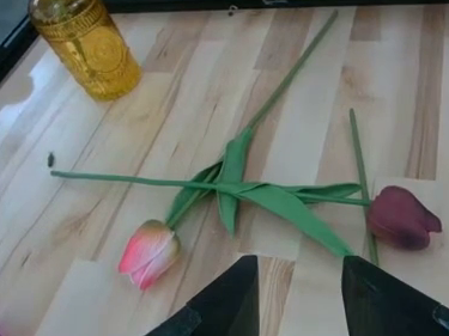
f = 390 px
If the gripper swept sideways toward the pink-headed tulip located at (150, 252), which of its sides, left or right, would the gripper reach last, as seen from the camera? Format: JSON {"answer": "left"}
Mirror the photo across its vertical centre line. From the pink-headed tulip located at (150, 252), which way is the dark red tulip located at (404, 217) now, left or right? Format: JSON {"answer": "left"}
